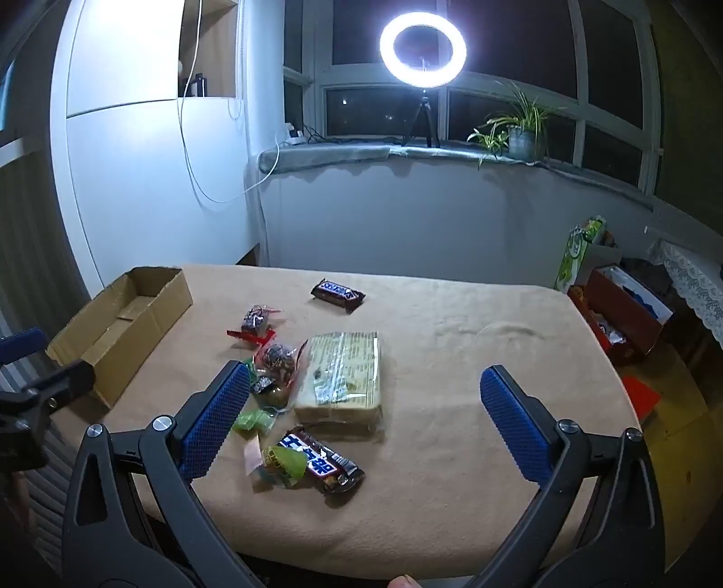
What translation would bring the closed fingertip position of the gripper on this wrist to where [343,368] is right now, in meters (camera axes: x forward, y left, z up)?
(0.130, 0.019, -0.042)

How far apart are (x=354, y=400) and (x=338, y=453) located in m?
0.052

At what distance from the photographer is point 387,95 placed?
1.247 meters

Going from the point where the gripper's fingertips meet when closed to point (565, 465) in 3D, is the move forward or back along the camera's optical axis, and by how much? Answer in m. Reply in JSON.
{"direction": "back", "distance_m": 0.084}

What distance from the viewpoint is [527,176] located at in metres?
0.687

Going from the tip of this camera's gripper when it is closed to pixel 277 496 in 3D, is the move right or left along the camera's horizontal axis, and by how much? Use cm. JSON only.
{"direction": "left", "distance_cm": 7.1}

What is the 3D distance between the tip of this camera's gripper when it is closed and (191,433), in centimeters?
8.5

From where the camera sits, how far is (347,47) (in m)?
1.084

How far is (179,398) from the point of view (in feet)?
0.821

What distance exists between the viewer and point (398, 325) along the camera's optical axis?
368 millimetres

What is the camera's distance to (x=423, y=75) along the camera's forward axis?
2.106ft

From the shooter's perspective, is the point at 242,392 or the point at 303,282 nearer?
the point at 242,392

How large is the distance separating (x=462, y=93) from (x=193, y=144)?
1.312 meters

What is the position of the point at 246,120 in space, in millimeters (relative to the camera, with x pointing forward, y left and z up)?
(721, 368, 529)

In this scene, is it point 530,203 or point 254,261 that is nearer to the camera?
point 530,203

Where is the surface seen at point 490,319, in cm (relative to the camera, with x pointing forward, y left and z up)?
(37.2, -18.5, -4.7)

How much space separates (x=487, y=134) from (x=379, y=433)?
845 mm

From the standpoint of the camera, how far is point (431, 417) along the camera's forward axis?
0.807 feet

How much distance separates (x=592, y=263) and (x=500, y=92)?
3.448 ft

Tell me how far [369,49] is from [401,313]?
1.467m

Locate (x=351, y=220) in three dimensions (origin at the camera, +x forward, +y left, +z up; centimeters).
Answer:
(85.1, 3.3, 20.8)

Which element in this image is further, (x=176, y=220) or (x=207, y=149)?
(x=207, y=149)

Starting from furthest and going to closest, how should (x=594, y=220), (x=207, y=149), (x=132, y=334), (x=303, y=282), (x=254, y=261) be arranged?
(x=254, y=261), (x=594, y=220), (x=207, y=149), (x=303, y=282), (x=132, y=334)

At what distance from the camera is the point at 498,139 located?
613 millimetres

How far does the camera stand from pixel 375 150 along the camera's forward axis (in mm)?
734

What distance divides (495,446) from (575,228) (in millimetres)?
854

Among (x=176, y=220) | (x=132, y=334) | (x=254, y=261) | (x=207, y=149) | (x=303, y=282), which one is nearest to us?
(x=132, y=334)
